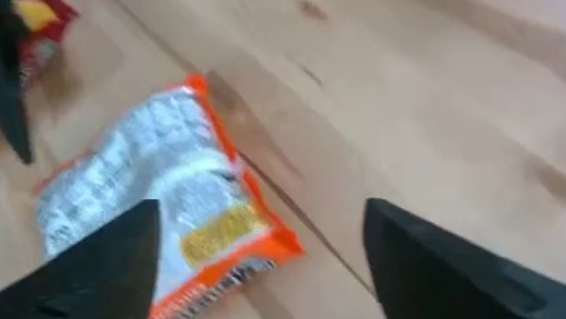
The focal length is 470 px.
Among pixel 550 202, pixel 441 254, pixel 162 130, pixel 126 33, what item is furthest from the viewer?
pixel 126 33

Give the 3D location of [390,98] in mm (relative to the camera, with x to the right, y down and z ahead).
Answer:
(50, -29, 229)

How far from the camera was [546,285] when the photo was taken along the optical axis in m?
0.071

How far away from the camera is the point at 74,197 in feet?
0.754

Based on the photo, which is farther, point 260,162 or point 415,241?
point 260,162

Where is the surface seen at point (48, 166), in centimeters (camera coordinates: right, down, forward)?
(-15.0, 0.5, 28.7)

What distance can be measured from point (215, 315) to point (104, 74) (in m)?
0.173

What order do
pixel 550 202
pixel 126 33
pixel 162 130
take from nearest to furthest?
1. pixel 550 202
2. pixel 162 130
3. pixel 126 33

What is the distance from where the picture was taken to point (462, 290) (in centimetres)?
7.4

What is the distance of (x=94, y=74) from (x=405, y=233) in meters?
0.267

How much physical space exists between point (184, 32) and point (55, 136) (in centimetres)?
10.8

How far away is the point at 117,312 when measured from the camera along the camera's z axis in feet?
0.241

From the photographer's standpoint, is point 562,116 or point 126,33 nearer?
point 562,116

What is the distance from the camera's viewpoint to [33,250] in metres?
0.268

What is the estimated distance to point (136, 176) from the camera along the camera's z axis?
0.712 feet

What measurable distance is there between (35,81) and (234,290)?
218 millimetres

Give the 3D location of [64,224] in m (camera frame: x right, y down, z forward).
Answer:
(-0.110, 0.033, 0.227)

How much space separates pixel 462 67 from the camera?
0.731ft

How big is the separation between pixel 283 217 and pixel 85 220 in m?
0.097

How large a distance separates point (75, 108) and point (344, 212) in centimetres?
19.0

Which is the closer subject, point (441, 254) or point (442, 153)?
point (441, 254)

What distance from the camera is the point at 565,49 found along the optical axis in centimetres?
21.1

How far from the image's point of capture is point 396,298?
94 millimetres
